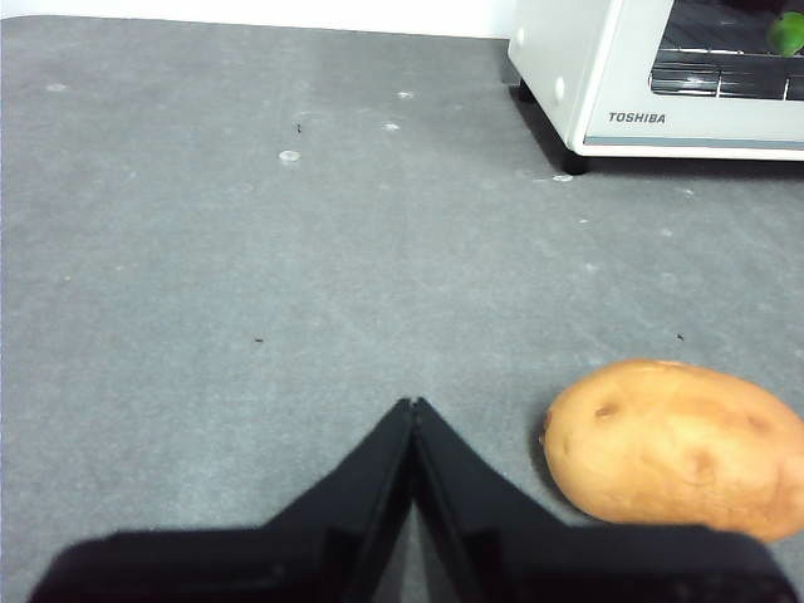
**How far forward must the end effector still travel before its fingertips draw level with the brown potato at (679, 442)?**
The axial distance from the jaws to the brown potato at (679, 442) is 5.1 cm.

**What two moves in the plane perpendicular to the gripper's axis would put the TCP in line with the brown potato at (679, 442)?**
The in-plane displacement from the gripper axis to the brown potato at (679, 442) amounts to 8.5 cm right and 3.5 cm down.

